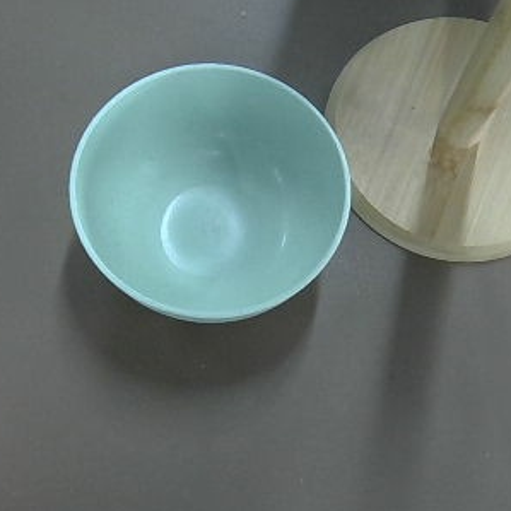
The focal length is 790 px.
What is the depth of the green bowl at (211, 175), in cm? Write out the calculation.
Real size ≈ 13.3 cm
Opposite edges: (115, 96), (305, 286)
Size in the image = √((305 − 115)² + (286 − 96)²) = 269 px
Depth = focal length × real size ÷ size in the image = 790 × 13.3 ÷ 269 = 39.1 cm
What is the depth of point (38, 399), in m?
0.40
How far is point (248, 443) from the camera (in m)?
0.40
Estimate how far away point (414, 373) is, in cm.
41.4
